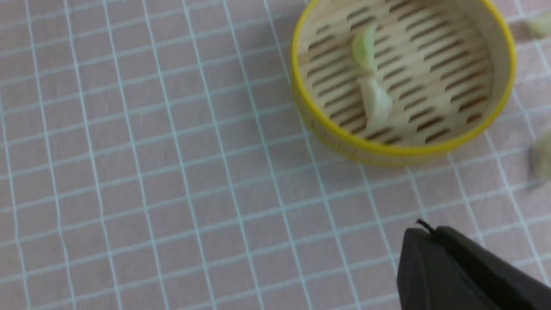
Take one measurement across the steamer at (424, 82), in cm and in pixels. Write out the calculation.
Actual size ≈ 21.2 cm
Opposite edges: (290, 82), (513, 82)
Size in pixels = 513 − 290 = 223 px
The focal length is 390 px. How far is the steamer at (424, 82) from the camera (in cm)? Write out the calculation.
Distance from the camera = focal length × actual size ÷ size in pixels = 390 × 21.2 ÷ 223 = 37.1 cm
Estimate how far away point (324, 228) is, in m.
0.416
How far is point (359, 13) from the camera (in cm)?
43.5
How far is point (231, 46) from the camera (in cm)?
46.2
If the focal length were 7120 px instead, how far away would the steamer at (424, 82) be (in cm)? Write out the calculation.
Distance from the camera = focal length × actual size ÷ size in pixels = 7120 × 21.2 ÷ 223 = 676.9 cm
